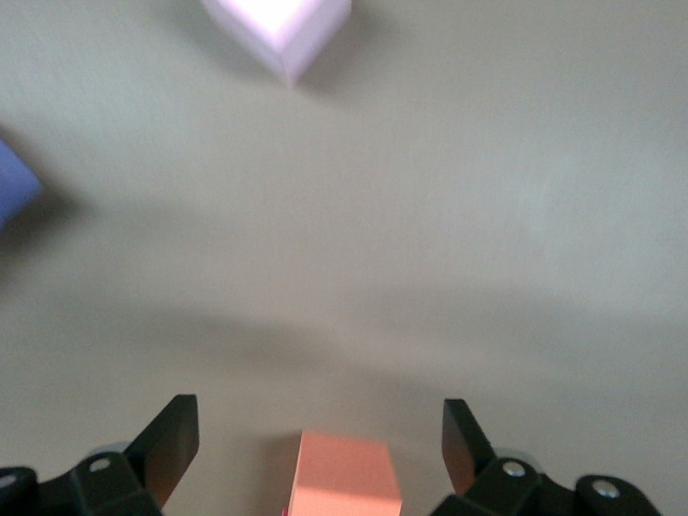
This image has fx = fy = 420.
- axial distance tip to the orange block at <345, 477> (mm): 71
- TCP to the pink block at <285, 32> along tool axis (mm): 46
- jaw alignment to the pink block at <285, 32> (mm): left by 19 and up by 167
- tool tip to the purple block at <19, 185> along axis (mm): 83
- L/R of the purple block at <19, 185> w.r.t. gripper: left
- the orange block at <345, 477> sideways distance from gripper (mm): right by 9
